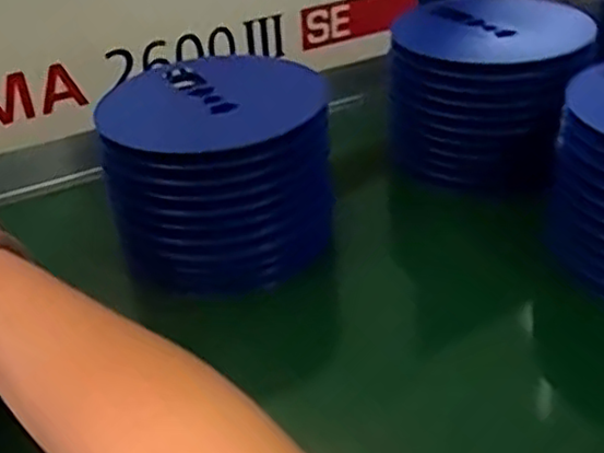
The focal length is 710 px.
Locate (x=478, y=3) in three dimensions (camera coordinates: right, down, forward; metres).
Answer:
(0.170, -0.214, 0.683)

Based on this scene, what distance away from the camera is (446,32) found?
0.64 m

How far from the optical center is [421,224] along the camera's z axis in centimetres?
70.4

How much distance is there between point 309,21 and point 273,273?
0.53 m

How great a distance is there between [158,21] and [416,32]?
1.145ft

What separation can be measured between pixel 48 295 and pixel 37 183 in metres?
0.37

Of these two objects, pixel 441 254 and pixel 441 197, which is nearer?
pixel 441 197

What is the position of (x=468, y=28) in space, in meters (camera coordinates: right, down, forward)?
(0.150, -0.178, 0.640)

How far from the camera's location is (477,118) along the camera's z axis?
1.950ft

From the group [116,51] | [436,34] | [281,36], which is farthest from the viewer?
[281,36]

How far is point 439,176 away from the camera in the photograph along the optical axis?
0.65 m

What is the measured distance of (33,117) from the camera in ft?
2.71

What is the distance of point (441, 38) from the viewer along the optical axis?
63.4 centimetres

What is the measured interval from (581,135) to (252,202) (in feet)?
0.77

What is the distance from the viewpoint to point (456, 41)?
0.63 m

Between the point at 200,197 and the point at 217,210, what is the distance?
1.6 cm

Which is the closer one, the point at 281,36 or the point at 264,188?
the point at 264,188

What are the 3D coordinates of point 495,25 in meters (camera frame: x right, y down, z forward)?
(0.173, -0.179, 0.635)

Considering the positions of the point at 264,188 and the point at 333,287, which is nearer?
the point at 264,188

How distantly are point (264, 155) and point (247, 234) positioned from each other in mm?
63

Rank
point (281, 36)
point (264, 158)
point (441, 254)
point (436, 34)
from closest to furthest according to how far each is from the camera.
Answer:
point (264, 158), point (436, 34), point (441, 254), point (281, 36)

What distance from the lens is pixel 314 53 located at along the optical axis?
0.99 metres

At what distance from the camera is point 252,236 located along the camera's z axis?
20.57 inches
